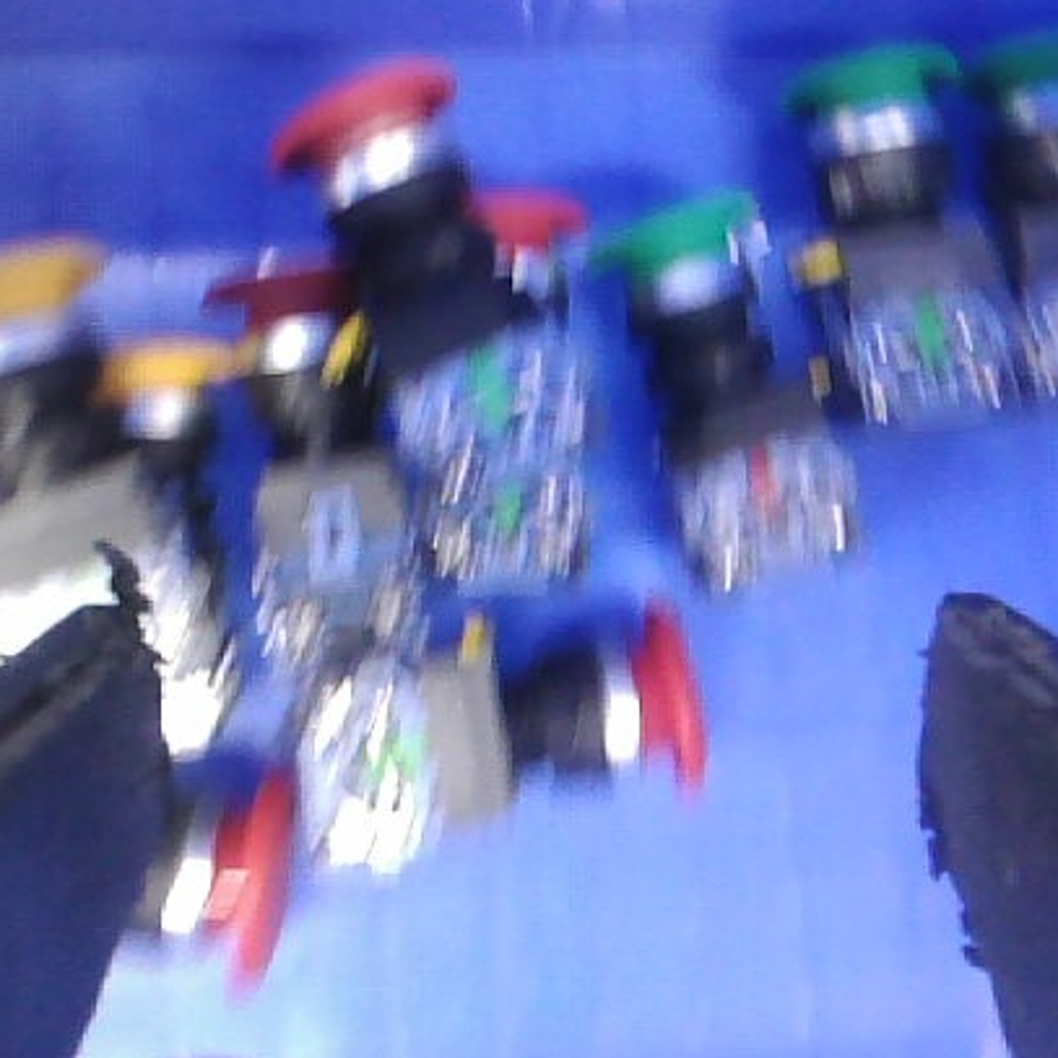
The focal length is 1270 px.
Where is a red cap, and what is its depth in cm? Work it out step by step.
Position in the image: (409, 87)
Opposite edges: (270, 154), (451, 68)
Size in pixels = sqrt((451 - 270)**2 + (154 - 68)**2) = 200 px
True size ~ 3.7 cm
Depth = focal length * true size / size in pixels = 1270 * 3.7 / 200 = 23.5 cm
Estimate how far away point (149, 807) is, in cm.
10.5
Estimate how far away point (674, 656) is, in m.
0.247
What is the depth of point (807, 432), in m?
0.259
